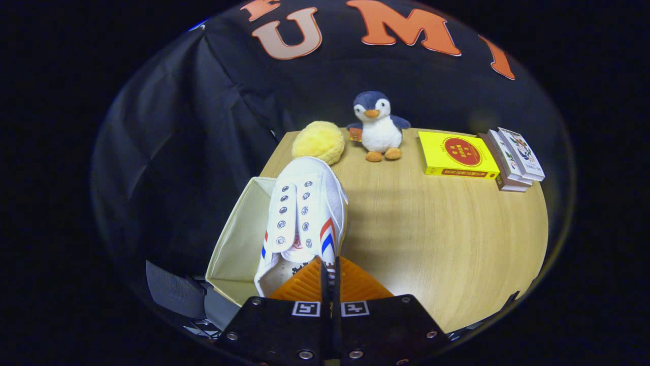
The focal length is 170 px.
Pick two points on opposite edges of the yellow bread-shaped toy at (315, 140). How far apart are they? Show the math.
Physical size: about 14.3 cm
Endpoints: (295, 137), (344, 146)
Apparent size = sqrt((344 - 295)^2 + (146 - 137)^2) = 50 px
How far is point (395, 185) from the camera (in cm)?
41.5
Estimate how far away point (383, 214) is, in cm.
37.6
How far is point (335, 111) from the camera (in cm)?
69.6
